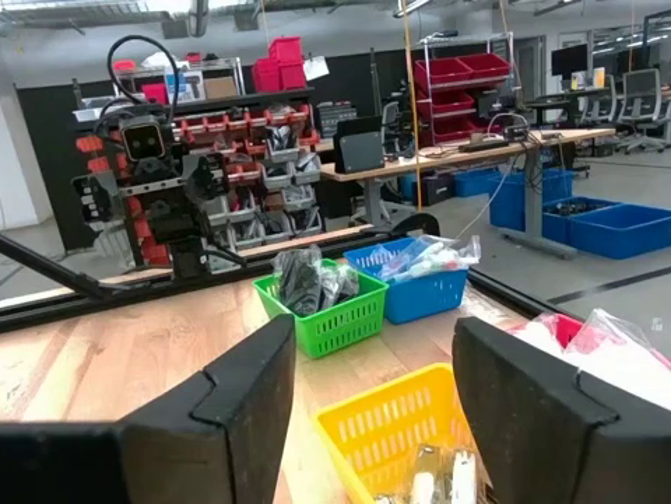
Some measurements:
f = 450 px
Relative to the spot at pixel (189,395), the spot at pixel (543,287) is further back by 2473 millimetres.
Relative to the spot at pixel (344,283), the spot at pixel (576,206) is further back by 2733 millimetres.
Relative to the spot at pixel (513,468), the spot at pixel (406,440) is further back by 252 millimetres.
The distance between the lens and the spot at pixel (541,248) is 3091 millimetres.
